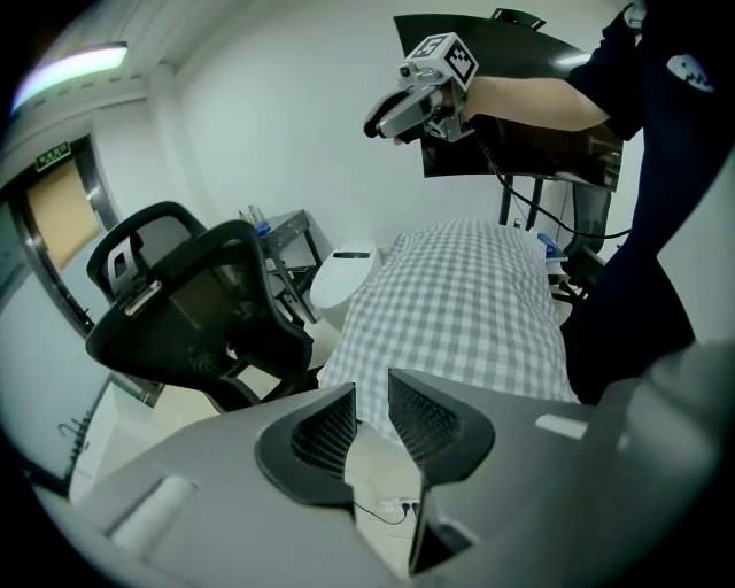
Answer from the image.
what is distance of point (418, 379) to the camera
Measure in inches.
I'd say 4 inches.
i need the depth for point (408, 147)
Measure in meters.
0.88 meters from the camera.
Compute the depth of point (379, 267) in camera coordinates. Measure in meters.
1.23 meters from the camera.
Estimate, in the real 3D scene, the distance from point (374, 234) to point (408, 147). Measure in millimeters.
It comes to 660 millimeters.
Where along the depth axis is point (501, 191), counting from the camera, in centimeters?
Roughly 92 centimeters from the viewpoint.
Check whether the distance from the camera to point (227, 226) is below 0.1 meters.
no
